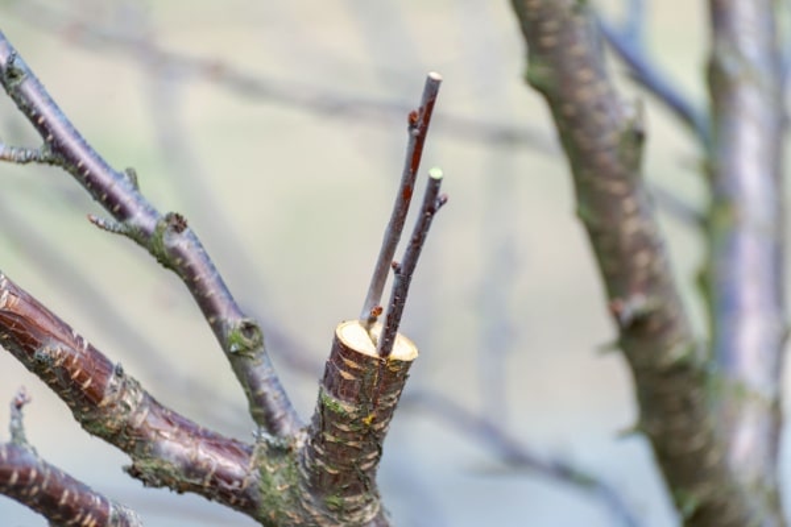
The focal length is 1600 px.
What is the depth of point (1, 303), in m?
0.691
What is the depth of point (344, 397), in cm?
70.7
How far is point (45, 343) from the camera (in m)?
0.702
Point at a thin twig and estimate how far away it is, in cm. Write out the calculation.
Pixel: (400, 198)
Opposite edges: (368, 327), (434, 74)
Span in the image = √((434 - 368)² + (327 - 74)²) = 261 px
Real span ≈ 10.4 cm
Distance = focal length × real span / span in the image = 1600 × 10.4 / 261 = 63.8 cm
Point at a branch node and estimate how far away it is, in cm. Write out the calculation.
Pixel: (19, 419)
Opposite edges: (19, 445), (20, 386)
Span in the image = √((20 - 19)² + (445 - 386)²) = 59 px
Real span ≈ 2.4 cm
Distance = focal length × real span / span in the image = 1600 × 2.4 / 59 = 65.1 cm
